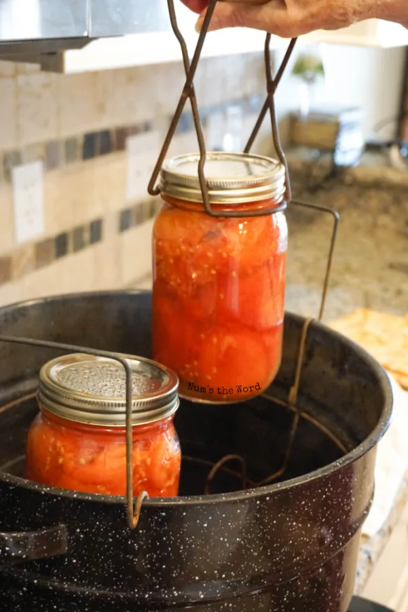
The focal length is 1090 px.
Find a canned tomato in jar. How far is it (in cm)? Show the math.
Pixel: (220, 277)
Opposite edges: (218, 401), (220, 152)
Span in pixels = √((220 - 218)² + (401 - 152)²) = 249 px
Real span ≈ 17.1 cm
Distance = focal length · real span / span in pixels = 1090 · 17.1 / 249 = 74.9 cm
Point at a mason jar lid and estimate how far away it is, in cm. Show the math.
Pixel: (106, 390)
Opposite edges: (39, 386), (177, 394)
Span in pixels = √((177 - 39)² + (394 - 386)²) = 138 px
Real span ≈ 9.3 cm
Distance = focal length · real span / span in pixels = 1090 · 9.3 / 138 = 73.5 cm
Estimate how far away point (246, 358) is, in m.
0.76
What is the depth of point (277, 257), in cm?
76.5
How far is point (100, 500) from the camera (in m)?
0.63
